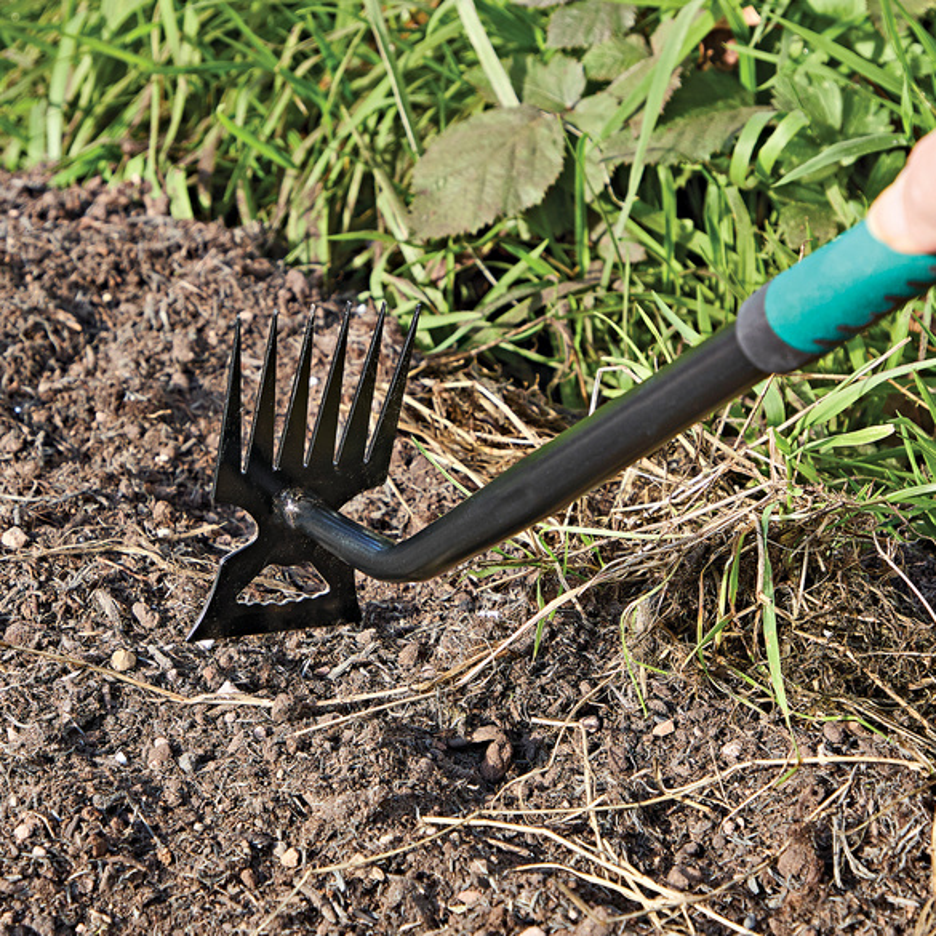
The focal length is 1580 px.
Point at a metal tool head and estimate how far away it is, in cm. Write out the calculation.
Position in the image: (303, 474)
Edge pixels: (245, 634), (348, 308)
Apparent size = √((348 − 245)² + (634 − 308)²) = 342 px
Physical size ≈ 15.0 cm
Distance = focal length × physical size ÷ apparent size = 1580 × 15.0 ÷ 342 = 69.3 cm
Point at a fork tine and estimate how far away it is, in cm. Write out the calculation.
Position in the image: (229, 432)
Edge pixels: (224, 503), (239, 319)
Apparent size = √((239 − 224)² + (503 − 319)²) = 185 px
Physical size ≈ 7.9 cm
Distance = focal length × physical size ÷ apparent size = 1580 × 7.9 ÷ 185 = 67.5 cm
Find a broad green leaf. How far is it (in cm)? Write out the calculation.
Position in the image: (684, 136)
Edge pixels: (605, 157), (762, 109)
Apparent size = √((762 − 605)² + (157 − 109)²) = 164 px
Physical size ≈ 8.7 cm
Distance = focal length × physical size ÷ apparent size = 1580 × 8.7 ÷ 164 = 83.8 cm
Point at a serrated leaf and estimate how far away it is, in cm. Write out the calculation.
Position in the image: (485, 170)
Edge pixels: (410, 218), (560, 124)
Apparent size = √((560 − 410)² + (218 − 124)²) = 177 px
Physical size ≈ 9.7 cm
Distance = focal length × physical size ÷ apparent size = 1580 × 9.7 ÷ 177 = 86.6 cm
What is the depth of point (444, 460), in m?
0.795
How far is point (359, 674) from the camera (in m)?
0.683
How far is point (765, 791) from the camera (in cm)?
62.8
